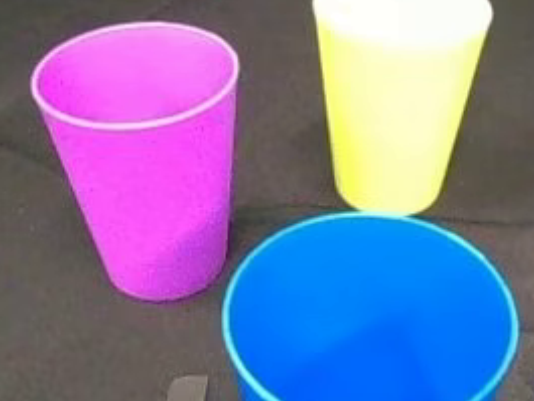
What would you say the width of the purple cup at x=138, y=99 is?
2.0 in
Tell me which of the purple cup at x=138, y=99 and the blue cup at x=369, y=323 is more distant from the lens.
the purple cup
the depth at the yellow-green cup at x=395, y=150?
11.5 in
How long is the purple cup at x=138, y=99 in reality?
3.7 in
